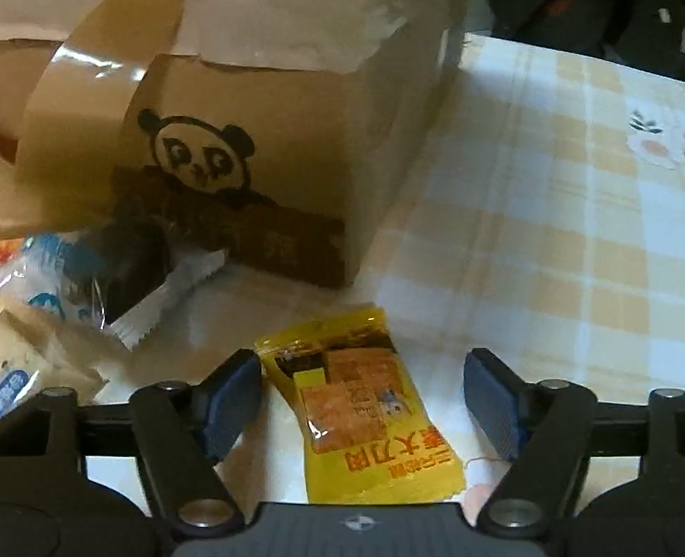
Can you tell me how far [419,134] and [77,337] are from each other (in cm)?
17.3

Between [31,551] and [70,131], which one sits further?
[70,131]

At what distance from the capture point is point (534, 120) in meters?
0.268

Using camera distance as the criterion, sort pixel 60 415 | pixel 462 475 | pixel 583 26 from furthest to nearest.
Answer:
pixel 583 26
pixel 462 475
pixel 60 415

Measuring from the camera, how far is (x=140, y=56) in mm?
119

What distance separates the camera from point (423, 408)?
154mm

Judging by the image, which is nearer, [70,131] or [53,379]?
[70,131]

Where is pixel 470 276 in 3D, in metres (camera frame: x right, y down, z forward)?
(0.048, 0.000, 0.193)

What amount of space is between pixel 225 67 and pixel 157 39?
0.82 inches

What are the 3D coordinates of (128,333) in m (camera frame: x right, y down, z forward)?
(-0.068, 0.018, 0.157)

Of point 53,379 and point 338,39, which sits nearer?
point 338,39

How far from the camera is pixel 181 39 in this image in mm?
130

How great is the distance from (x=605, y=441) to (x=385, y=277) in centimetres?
12.0

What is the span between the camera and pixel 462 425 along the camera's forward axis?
15.4 cm

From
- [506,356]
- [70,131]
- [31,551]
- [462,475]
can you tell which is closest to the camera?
[31,551]

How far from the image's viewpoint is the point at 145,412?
0.086 m

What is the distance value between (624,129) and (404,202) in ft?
0.504

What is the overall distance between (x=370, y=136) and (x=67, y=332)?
13.3 centimetres

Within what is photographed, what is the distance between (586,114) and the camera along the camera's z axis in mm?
275

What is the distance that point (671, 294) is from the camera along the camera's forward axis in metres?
0.182

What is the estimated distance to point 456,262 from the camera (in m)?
0.198

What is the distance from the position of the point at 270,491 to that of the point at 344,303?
0.073 m

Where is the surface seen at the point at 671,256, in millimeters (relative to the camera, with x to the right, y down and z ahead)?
(142, -7, 195)
